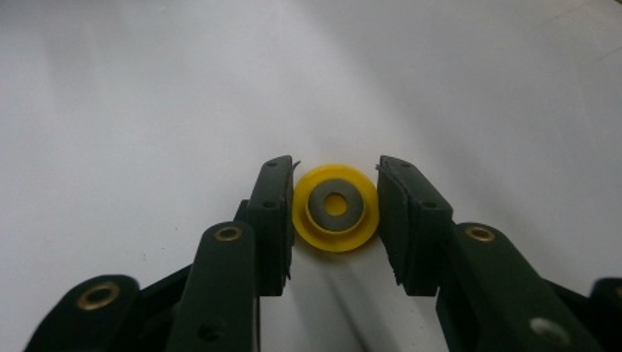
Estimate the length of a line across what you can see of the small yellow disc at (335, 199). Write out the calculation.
True size ≈ 2.6 cm
Edges: (335, 165), (335, 253)
Size in pixels = 253 − 165 = 88 px
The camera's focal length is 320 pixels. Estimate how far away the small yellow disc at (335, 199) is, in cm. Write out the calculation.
Distance from the camera = focal length × true size ÷ size in pixels = 320 × 2.6 ÷ 88 = 9.5 cm
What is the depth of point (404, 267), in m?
0.075
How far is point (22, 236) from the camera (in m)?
0.108
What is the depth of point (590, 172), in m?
0.118
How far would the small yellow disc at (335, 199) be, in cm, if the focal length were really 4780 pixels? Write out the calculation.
Distance from the camera = focal length × true size ÷ size in pixels = 4780 × 2.6 ÷ 88 = 141.2 cm
